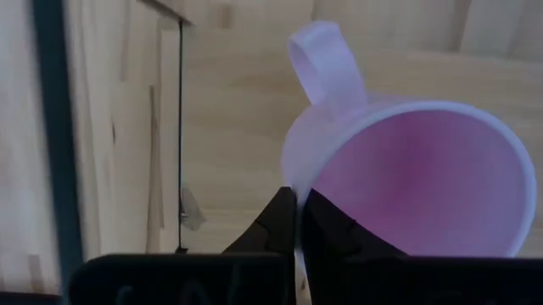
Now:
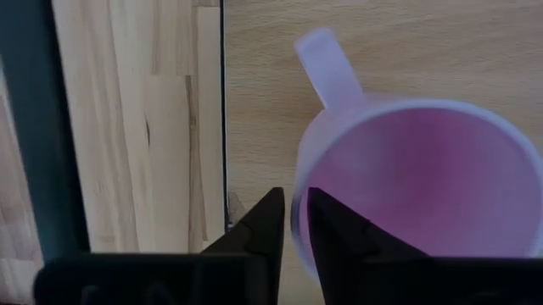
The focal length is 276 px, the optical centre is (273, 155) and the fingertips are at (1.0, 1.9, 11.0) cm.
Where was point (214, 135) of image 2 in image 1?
[173, 138]
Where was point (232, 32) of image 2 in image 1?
[191, 57]
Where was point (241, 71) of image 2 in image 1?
[198, 88]
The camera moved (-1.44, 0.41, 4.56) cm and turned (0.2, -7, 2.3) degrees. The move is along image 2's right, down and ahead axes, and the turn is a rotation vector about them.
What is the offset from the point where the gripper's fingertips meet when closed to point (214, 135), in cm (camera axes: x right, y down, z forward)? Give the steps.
Match in image 1: (173, 138)
Lens distortion: small
With the camera's turn undone = (173, 138) rotated by (-0.2, 7, -2.3) degrees = (209, 143)
Disparity in y = 143 - 135 = 8 px, too small to triangulate
Depth: about 23.6 cm
Right of the camera = (x - centre x) * depth / focal length = (214 - 273) * 23.6 / 276 = -5.0 cm
Down from the camera = (y - centre y) * depth / focal length = (135 - 155) * 23.6 / 276 = -1.7 cm
Offset = (right, down, depth) - fingertips = (-5.0, -1.7, 23.6) - (1.0, 1.9, 11.0) = (-6.0, -3.6, 12.6) cm
Between the fingers? no
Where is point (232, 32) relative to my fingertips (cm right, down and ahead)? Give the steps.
Match in image 1: (191, 57)
Lens distortion: small
With the camera's turn undone = (191, 57) rotated by (-0.2, 7, -2.3) degrees = (223, 63)
Disparity in y = 63 - 32 = 31 px
Pixels from centre = 63 - 155 = -92 px
Depth = (focal length * move down - pixels from centre * move ahead) / disparity = (276 * 0.41 - (-92) * 4.56) / 31 = (113.16 - (-419.52)) / 31 = 532.68 / 31 = 17.2 cm
Right of the camera = (x - centre x) * depth / focal length = (232 - 273) * 17.2 / 276 = -2.6 cm
Down from the camera = (y - centre y) * depth / focal length = (32 - 155) * 17.2 / 276 = -7.7 cm
Offset = (right, down, depth) - fingertips = (-2.6, -7.7, 17.2) - (1.0, 1.9, 11.0) = (-3.6, -9.6, 6.2) cm
Between the fingers? no
